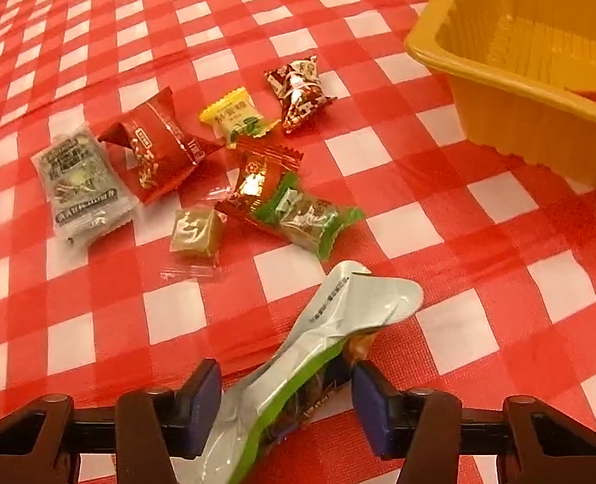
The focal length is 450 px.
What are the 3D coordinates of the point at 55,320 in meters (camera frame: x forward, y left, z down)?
(0.210, 0.124, 0.039)

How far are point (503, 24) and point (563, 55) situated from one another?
5.2 cm

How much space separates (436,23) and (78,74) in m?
0.282

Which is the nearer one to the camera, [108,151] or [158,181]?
[158,181]

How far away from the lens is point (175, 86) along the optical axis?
0.966 feet

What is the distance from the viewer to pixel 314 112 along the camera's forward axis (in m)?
0.258

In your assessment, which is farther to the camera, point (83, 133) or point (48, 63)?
point (48, 63)

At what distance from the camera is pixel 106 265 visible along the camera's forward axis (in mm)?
224

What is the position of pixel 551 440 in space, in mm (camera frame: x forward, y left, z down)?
(74, -50, 38)

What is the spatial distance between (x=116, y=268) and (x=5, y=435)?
0.526 ft

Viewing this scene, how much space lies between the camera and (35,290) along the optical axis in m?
0.222

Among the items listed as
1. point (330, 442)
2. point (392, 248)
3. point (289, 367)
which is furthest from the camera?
point (392, 248)

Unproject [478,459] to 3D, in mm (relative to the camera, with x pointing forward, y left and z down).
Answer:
(154, -70, 83)

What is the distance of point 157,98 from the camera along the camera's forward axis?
24.9cm

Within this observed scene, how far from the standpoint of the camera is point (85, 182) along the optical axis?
0.230 meters

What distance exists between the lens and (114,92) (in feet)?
0.989

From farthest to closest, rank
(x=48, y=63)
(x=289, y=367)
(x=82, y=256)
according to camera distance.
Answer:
1. (x=48, y=63)
2. (x=82, y=256)
3. (x=289, y=367)

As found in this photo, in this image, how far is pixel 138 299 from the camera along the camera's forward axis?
0.690 feet

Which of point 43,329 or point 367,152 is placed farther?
point 367,152

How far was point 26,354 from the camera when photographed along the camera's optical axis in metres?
0.201

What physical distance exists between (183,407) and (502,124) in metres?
0.194

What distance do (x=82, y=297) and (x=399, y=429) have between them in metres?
0.181

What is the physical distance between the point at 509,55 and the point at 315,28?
139 millimetres
